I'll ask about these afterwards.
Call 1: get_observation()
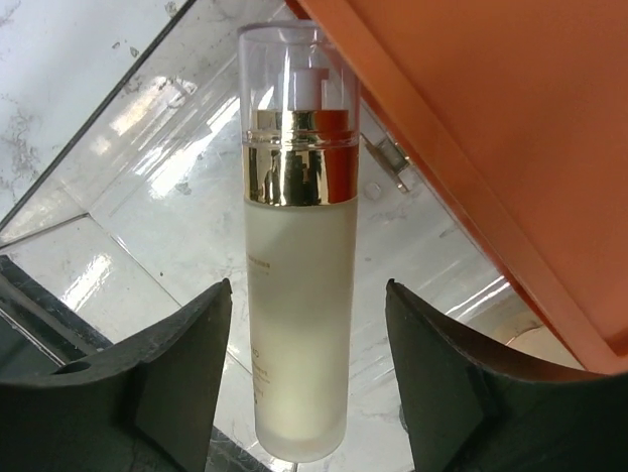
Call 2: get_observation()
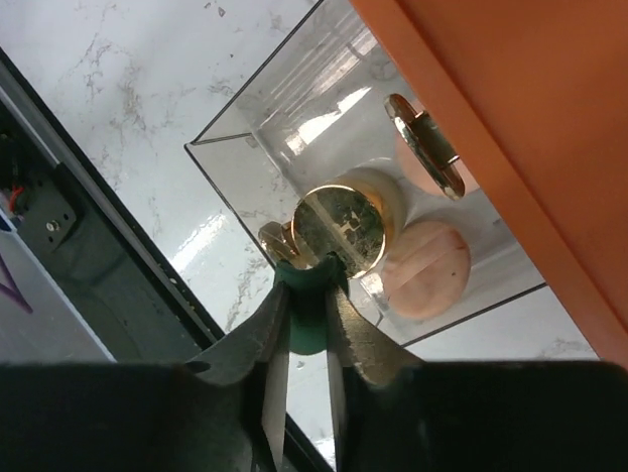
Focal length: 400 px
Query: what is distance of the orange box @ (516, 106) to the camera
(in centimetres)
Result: 8.6 centimetres.
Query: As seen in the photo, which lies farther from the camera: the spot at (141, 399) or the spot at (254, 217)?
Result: The spot at (254, 217).
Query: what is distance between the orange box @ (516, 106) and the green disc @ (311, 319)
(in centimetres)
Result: 9.3 centimetres.
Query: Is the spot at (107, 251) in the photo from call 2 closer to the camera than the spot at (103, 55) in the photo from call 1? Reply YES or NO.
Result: NO.
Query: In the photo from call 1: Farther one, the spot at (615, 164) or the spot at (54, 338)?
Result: The spot at (54, 338).
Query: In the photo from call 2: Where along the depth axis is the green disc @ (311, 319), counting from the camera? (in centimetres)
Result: 14.3 centimetres.
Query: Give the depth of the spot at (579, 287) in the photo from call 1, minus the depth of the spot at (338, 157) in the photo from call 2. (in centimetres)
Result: -15.2 centimetres.
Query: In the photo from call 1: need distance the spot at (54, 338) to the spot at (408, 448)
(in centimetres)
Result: 29.4 centimetres.
